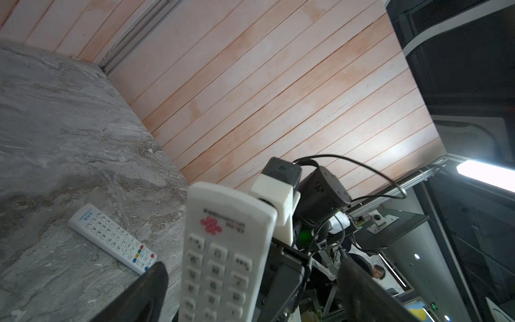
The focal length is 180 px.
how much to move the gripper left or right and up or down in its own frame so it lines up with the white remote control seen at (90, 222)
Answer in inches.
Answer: left: 11.9 inches; down: 6.0 inches
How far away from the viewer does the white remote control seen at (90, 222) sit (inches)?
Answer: roughly 13.4 inches
